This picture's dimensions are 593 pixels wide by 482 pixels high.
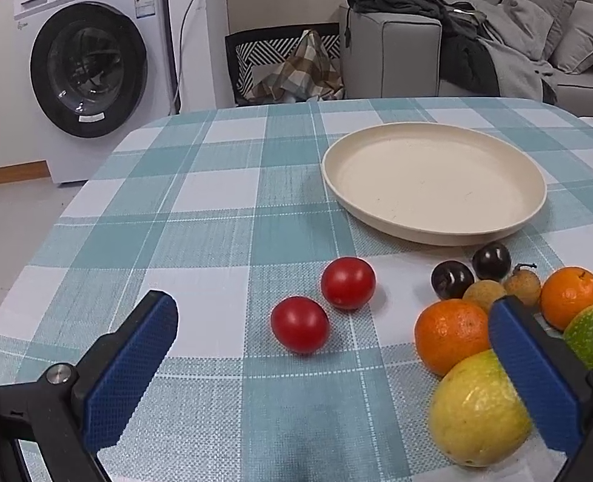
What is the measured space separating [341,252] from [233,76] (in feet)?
4.937

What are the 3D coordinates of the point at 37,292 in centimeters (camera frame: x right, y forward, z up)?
(-20.1, 23.7, -4.7)

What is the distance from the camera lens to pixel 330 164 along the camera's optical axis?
32.0 cm

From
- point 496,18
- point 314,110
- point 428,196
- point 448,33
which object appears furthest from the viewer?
point 496,18

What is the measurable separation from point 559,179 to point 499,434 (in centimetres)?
31.3

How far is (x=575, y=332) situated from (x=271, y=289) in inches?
7.00

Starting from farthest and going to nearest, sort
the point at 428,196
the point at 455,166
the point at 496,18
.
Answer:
the point at 496,18, the point at 455,166, the point at 428,196

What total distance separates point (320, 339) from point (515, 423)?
10.3cm

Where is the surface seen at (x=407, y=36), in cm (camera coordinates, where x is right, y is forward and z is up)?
(29.6, 87.0, 55.1)

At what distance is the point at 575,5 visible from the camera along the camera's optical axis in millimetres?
990

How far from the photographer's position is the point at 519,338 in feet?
0.284

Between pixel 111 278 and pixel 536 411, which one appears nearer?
pixel 536 411

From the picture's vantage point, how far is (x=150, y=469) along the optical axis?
144mm

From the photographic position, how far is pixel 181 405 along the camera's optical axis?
0.173 m

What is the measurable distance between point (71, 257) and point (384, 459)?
10.52 inches

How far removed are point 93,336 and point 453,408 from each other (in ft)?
0.674

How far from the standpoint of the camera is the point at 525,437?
11.2cm

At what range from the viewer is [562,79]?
0.992m

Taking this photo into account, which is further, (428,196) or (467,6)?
(467,6)

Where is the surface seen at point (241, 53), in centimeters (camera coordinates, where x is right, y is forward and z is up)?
(-26.2, 151.1, 82.6)

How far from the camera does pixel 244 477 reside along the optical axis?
14.3 cm

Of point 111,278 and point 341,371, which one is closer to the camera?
point 341,371

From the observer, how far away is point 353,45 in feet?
4.004
